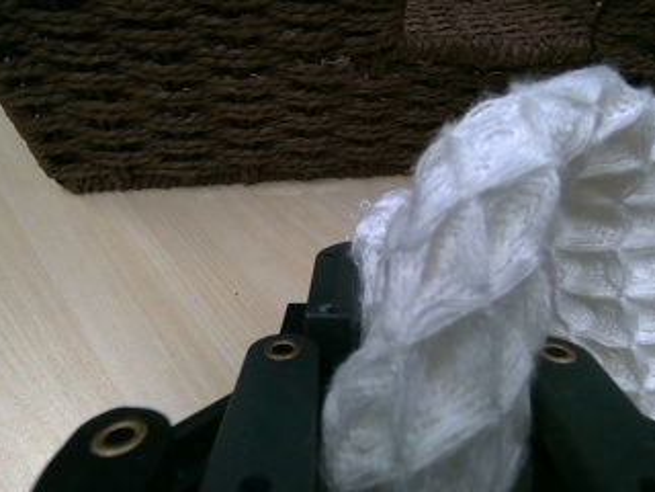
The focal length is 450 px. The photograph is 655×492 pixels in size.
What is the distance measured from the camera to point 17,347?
0.519 ft

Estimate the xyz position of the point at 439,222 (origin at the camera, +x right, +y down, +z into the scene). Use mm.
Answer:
(16, -3, 65)

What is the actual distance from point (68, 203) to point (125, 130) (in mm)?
46

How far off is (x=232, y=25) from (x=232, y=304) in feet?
0.34

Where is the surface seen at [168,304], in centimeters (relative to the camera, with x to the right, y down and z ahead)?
(-6.0, 2.2, 17.2)

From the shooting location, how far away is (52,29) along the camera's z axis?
15.7 centimetres

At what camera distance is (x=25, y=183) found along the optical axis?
0.682 feet

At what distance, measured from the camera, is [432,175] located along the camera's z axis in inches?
2.72

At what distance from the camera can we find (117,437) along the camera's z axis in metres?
0.06

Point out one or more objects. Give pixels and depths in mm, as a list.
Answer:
- white cloth (574,269): 98 mm

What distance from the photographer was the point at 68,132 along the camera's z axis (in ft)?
0.60

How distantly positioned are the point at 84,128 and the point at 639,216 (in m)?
0.19

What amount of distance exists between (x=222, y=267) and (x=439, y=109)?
0.12 m

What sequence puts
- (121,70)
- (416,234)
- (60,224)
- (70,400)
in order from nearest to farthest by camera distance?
(416,234) < (70,400) < (121,70) < (60,224)

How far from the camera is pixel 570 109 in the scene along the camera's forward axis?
0.07 metres

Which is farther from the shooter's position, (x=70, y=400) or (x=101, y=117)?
(x=101, y=117)

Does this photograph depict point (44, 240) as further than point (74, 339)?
Yes

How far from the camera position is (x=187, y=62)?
6.72 inches
